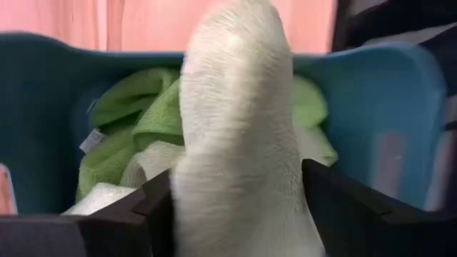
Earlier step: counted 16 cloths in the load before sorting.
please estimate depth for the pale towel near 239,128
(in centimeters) 7.6 centimetres.
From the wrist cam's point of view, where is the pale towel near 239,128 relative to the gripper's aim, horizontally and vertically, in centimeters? Left by 0.7 centimetres / up by 3.0 centimetres.
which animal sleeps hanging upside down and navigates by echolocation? Many bats roost upside down and navigate by echolocation.
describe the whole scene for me A blurry white cloth hangs close to the camera between two dark gripper fingers. Behind it is a blue bin holding green and white cloths. Pink fabric is visible past the far rim of the bin.
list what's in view white cloths, green cloths, blue bin, pink fabric, dark gripper fingers
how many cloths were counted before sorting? 16 cloths
